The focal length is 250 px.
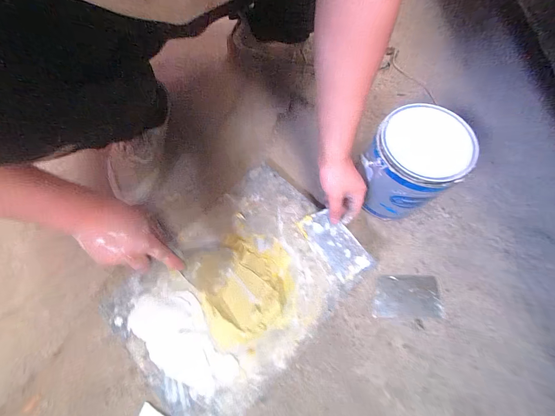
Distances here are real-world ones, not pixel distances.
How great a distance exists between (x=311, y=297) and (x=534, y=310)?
1.398 ft

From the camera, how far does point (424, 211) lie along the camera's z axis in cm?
52.8

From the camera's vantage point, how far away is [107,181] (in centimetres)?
50.1

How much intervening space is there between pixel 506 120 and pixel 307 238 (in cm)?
56.0

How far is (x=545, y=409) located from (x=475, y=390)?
0.373ft

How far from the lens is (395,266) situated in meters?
0.50

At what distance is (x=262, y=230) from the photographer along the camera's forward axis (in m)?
0.51

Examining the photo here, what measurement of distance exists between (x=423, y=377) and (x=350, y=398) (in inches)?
5.26

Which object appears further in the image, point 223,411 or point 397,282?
point 397,282

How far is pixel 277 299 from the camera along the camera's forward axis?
45.8cm

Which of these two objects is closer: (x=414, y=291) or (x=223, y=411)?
(x=223, y=411)

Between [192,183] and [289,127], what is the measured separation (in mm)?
267

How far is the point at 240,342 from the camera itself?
0.44m

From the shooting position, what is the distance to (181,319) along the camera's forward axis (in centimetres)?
45.2

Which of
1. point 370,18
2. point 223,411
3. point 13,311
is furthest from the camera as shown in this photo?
point 13,311

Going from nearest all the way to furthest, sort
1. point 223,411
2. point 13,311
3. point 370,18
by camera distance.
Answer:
point 370,18
point 223,411
point 13,311

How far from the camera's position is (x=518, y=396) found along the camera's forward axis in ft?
1.38

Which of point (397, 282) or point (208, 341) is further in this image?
point (397, 282)

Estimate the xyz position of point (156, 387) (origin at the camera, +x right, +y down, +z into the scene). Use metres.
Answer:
(-0.207, 0.307, 0.424)

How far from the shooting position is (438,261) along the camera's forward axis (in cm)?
49.3

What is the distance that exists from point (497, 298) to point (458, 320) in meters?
0.09

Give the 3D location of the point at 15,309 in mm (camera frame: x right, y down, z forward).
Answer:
(-488, 189, 461)

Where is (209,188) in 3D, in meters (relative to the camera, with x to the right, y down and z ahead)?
(-0.148, -0.042, 0.539)
